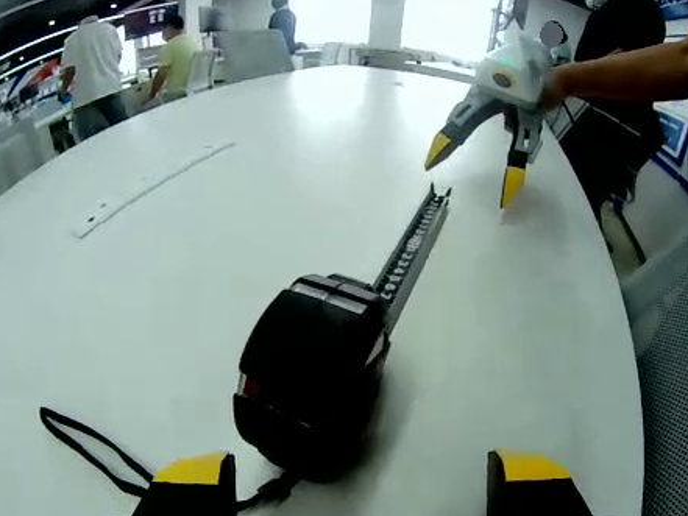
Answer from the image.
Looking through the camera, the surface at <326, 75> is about 1.238 m away.
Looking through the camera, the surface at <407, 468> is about 0.145 m away.
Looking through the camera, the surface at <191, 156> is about 0.485 m away.
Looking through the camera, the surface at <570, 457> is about 0.136 m away.
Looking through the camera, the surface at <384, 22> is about 3.939 m away.
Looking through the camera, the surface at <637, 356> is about 0.211 m away.
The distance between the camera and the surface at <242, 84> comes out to 1.096 m.
